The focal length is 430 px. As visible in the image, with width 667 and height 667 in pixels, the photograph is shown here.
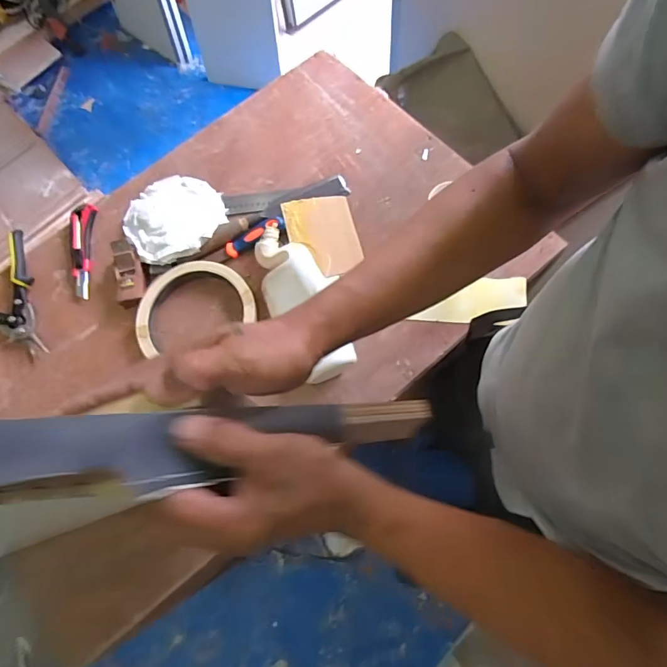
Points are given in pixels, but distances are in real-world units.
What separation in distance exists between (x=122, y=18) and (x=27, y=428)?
2.535 metres

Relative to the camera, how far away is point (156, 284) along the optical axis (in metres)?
0.683

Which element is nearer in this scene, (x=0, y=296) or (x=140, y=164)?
(x=0, y=296)

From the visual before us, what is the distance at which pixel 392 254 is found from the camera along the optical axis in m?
0.337

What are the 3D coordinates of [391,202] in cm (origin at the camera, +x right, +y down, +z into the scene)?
(9.9, -22.3, 72.7)

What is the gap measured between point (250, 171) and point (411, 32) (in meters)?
0.926

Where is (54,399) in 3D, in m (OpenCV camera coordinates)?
(-0.426, 0.101, 0.650)

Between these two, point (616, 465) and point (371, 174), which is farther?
point (371, 174)

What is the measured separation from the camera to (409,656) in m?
1.191

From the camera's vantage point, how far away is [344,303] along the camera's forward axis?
312 mm

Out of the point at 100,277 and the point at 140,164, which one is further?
the point at 140,164

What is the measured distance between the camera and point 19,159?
5.460 ft

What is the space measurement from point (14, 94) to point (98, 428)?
2.318 meters

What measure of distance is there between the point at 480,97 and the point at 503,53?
11.4cm

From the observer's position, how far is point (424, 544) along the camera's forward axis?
11.45 inches

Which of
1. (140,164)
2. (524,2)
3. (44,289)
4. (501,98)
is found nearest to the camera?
(44,289)

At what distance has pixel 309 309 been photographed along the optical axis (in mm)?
313

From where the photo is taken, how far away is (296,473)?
265mm

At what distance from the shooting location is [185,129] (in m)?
1.824

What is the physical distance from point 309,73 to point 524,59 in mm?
636

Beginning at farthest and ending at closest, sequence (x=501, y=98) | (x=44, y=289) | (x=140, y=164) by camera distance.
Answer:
1. (x=140, y=164)
2. (x=501, y=98)
3. (x=44, y=289)

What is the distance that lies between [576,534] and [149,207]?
0.752 m

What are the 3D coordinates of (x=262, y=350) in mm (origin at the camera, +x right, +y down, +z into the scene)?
(-45, 11, 273)
